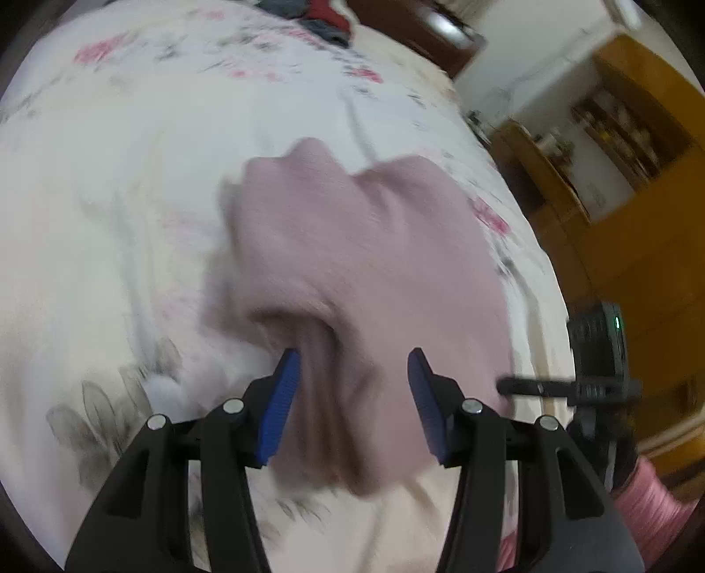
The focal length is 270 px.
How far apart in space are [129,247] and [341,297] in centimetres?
13.5

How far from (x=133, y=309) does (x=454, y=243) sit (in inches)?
9.04

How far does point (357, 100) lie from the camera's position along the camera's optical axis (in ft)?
1.51

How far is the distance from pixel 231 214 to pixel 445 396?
18.7cm

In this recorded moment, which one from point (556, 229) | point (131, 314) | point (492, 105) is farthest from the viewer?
point (492, 105)

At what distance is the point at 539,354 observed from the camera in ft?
1.13

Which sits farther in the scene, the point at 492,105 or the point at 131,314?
the point at 492,105

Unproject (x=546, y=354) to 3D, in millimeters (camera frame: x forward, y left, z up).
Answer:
(337, -303, -102)

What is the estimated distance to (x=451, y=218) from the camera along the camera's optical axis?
0.22 m

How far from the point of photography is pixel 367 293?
0.14m

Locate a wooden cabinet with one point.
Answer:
(635, 146)

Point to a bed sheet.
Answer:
(131,185)

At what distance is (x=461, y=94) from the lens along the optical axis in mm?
1559

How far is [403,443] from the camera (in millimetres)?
127

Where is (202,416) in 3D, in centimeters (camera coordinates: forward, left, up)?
(11.3, 7.9, -6.6)

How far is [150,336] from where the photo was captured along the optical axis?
0.368 feet

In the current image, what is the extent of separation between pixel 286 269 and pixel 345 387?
6.3 cm

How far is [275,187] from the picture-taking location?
0.15 meters
